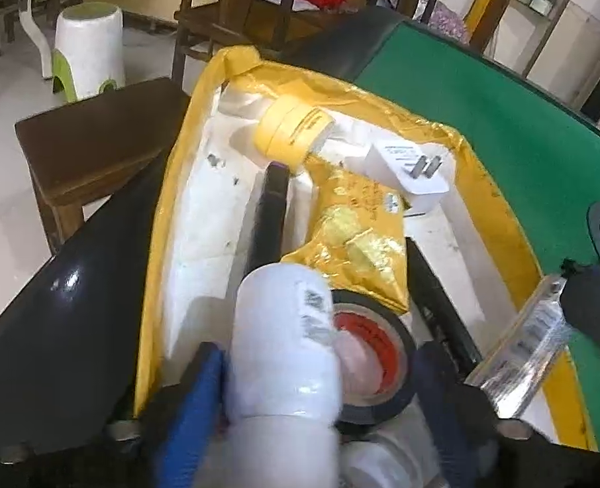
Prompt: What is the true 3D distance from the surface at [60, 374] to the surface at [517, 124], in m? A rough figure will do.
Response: 0.49

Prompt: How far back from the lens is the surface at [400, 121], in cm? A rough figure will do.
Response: 25

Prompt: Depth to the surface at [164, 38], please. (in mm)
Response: 1818

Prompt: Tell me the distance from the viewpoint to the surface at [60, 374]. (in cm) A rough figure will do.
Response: 13

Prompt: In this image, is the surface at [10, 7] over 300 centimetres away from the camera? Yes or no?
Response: no

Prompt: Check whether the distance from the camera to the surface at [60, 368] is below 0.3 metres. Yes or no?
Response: yes

